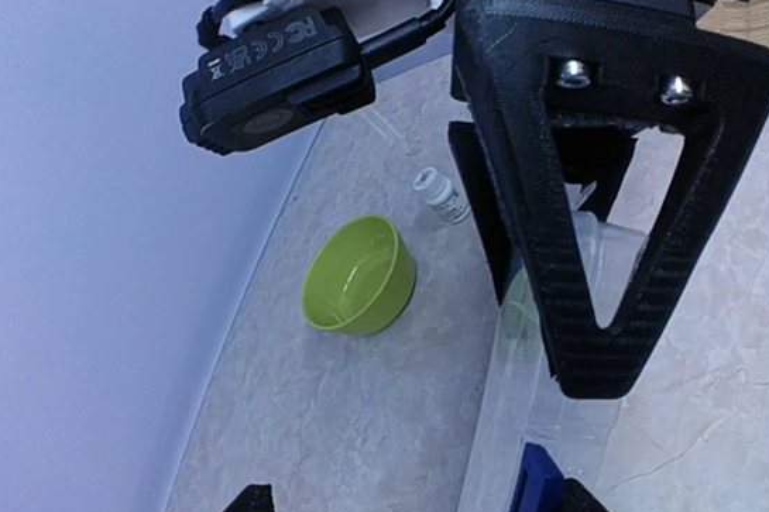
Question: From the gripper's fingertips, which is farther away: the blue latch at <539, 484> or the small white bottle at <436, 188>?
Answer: The small white bottle.

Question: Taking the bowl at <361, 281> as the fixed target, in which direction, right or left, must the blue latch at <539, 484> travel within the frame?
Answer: Left.

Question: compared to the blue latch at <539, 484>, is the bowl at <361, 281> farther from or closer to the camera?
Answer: Farther.

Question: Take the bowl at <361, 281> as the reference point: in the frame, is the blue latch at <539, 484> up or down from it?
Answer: Down.

